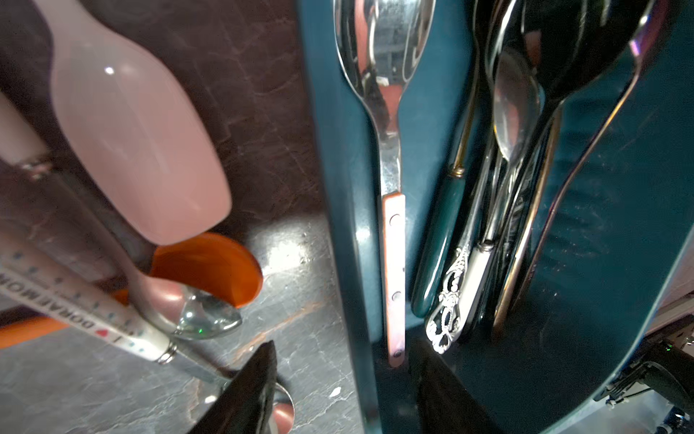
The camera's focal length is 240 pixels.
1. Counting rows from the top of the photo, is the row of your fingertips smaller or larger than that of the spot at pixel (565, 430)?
The row number is smaller for the fingertips.
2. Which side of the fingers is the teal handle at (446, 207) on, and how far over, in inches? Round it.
It's 2 inches right.
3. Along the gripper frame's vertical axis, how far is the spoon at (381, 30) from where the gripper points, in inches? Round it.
Go 4 inches up.
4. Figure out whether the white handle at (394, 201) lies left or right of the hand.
That's right.
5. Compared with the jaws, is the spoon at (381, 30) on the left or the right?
Right!
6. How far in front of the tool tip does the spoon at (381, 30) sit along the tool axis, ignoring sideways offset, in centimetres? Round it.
Approx. 4 centimetres.
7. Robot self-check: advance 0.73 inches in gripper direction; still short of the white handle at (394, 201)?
yes
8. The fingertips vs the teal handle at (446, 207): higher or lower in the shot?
The fingertips are lower in the shot.
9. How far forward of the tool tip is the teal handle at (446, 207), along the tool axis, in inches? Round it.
2 inches from the fingertips.
